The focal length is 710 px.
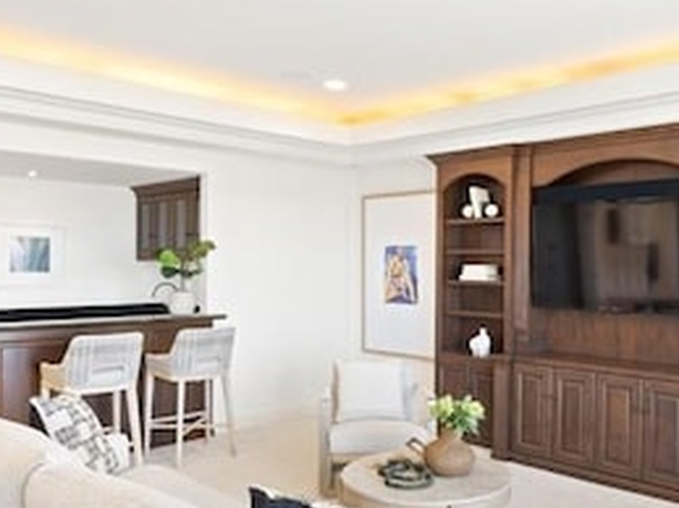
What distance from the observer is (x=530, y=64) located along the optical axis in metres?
4.68

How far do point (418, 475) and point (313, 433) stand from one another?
9.70ft

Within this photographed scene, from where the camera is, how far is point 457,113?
551cm

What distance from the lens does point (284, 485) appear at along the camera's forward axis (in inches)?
190

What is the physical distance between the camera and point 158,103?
17.3ft

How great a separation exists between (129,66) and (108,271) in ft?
9.79

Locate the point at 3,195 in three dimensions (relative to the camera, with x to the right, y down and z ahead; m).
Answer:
(-2.95, -0.52, 6.84)

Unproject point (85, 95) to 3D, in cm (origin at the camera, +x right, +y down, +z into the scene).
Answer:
(-163, -104, 497)

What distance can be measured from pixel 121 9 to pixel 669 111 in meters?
3.27

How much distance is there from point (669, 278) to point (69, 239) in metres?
5.50

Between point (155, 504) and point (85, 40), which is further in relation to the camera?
point (85, 40)

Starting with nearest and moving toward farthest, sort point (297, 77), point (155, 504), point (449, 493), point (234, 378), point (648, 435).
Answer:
point (155, 504) < point (449, 493) < point (648, 435) < point (297, 77) < point (234, 378)

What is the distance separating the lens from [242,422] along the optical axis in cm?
657

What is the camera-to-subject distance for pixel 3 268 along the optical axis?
686 cm

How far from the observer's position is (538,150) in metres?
5.32

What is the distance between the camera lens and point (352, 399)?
4706 mm

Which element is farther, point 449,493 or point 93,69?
point 93,69

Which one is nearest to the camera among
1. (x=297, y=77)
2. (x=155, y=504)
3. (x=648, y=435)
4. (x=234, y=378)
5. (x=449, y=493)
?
(x=155, y=504)

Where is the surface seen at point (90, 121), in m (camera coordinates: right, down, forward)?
(-1.70, -0.92, 5.27)

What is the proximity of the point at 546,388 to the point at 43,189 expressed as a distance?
495cm

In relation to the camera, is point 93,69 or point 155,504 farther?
point 93,69

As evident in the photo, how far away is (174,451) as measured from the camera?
5791 mm

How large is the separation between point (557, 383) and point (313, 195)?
3.19 metres
